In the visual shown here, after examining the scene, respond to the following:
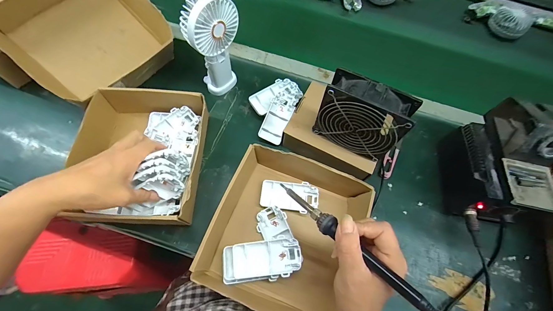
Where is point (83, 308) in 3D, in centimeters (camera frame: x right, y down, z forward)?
(-81.8, 65.1, 105.4)

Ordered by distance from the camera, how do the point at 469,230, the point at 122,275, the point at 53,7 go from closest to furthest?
the point at 469,230 < the point at 53,7 < the point at 122,275

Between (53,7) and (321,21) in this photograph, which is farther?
(321,21)

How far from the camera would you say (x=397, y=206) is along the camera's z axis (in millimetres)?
439

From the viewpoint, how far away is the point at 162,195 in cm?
36.1

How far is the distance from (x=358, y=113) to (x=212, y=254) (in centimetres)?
30.0

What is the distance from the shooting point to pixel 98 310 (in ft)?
3.516

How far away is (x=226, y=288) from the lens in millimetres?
357

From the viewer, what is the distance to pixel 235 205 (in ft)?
1.375

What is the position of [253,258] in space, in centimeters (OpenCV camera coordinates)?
(-3.3, 14.7, 35.4)

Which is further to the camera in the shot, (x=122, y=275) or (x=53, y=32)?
(x=122, y=275)

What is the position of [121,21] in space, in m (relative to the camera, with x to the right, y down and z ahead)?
(-0.307, -0.265, 0.491)

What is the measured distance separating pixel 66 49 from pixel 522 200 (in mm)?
791

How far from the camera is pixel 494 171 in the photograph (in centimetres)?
37.6

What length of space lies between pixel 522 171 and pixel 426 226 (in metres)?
0.158

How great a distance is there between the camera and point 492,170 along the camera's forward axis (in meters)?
0.378

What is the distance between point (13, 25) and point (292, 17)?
1.808 ft

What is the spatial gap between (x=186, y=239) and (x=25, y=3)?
0.473m

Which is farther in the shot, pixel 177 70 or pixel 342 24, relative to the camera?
pixel 342 24

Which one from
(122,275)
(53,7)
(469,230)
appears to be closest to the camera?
(469,230)

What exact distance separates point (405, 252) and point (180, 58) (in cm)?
56.8

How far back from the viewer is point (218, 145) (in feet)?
1.513

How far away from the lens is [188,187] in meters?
0.356
